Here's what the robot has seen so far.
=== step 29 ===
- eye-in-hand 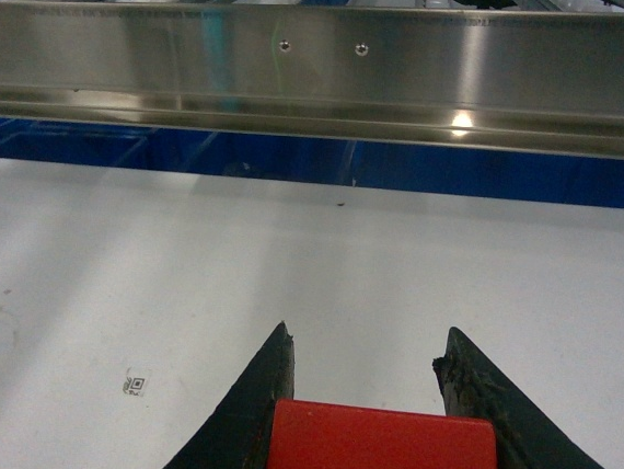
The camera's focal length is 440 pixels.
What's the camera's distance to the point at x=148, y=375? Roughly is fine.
The depth is 12 inches.
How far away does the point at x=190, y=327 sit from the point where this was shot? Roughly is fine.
The point at x=190, y=327 sits about 13 inches away.
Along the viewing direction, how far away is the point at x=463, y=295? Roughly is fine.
The camera is 14 inches from the point at x=463, y=295.
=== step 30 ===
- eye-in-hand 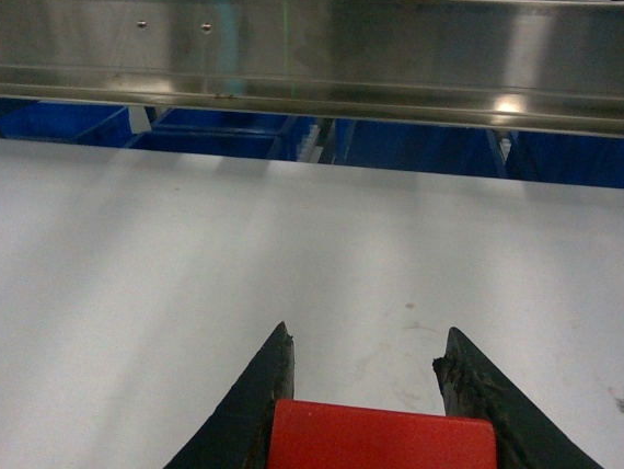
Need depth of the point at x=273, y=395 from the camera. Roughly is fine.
3 inches, roughly.
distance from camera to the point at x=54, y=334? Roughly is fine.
The depth is 14 inches.
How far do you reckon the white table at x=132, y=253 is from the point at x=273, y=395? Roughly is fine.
Around 15 inches, point to point.
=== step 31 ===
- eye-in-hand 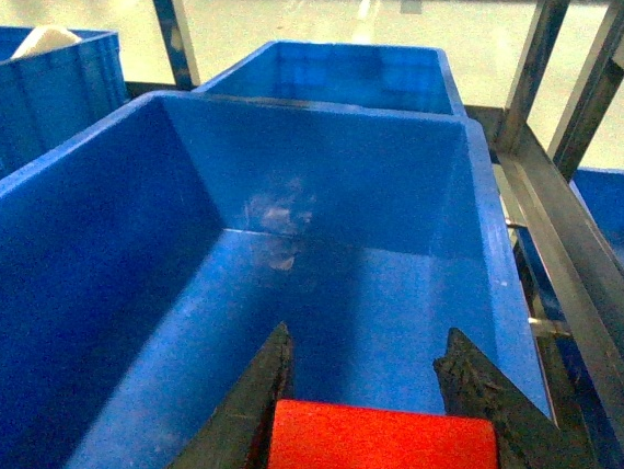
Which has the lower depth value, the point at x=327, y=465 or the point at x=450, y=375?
Closer: the point at x=327, y=465
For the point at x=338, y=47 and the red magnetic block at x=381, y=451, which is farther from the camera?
The point at x=338, y=47, by depth.
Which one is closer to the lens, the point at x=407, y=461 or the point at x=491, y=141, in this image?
That would be the point at x=407, y=461.
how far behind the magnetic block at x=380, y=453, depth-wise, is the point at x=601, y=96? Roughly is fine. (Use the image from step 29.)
It's 9 inches deeper.
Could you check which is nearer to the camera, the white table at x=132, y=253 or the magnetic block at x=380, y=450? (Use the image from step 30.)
It's the magnetic block.
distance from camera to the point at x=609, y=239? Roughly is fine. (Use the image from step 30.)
About 15 inches.
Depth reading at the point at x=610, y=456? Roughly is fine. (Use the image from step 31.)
Somewhere near 14 inches.
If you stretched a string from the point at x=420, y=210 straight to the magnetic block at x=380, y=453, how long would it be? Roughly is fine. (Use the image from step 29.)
Around 15 inches.
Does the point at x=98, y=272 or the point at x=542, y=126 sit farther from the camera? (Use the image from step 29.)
That would be the point at x=98, y=272.
